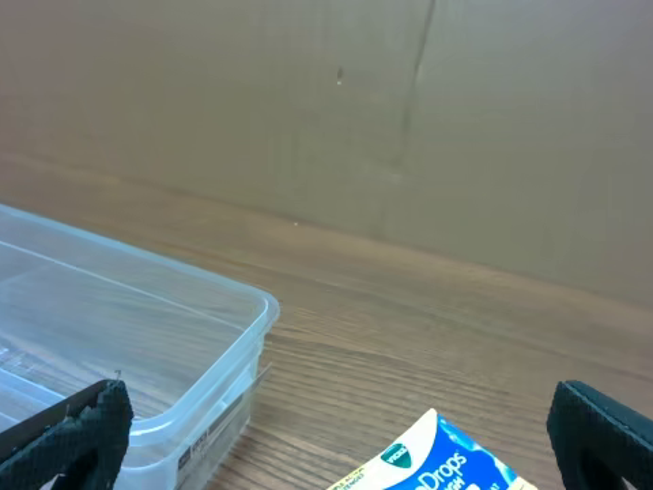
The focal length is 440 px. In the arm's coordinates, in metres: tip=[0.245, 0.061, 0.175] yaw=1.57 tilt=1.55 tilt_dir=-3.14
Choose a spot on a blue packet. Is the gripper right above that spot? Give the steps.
Blue packet: pixel (448, 462)
Spot straight below the gripper: below the image
Error right in the image ~ 0.093 m
Error up in the image ~ 0.119 m
Image right, in the arm's axes = (cos(yaw), sin(yaw)) = (cos(1.57), sin(1.57)) = (0.001, 1.000)
Image up, in the arm's axes = (-sin(yaw), cos(yaw)) = (-1.000, 0.001)
Move = error right * image right + error up * image up = 0.093 * (0.001, 1.000) + 0.119 * (-1.000, 0.001) = (-0.119, 0.093) m
Goal = tip + move = (0.245, 0.061) + (-0.119, 0.093) = (0.126, 0.154) m
Length of the move = sqrt((-0.119)**2 + 0.093**2) = 0.151 m
Lined up (within 0.02 m)? 0.151 >= 0.02, so no
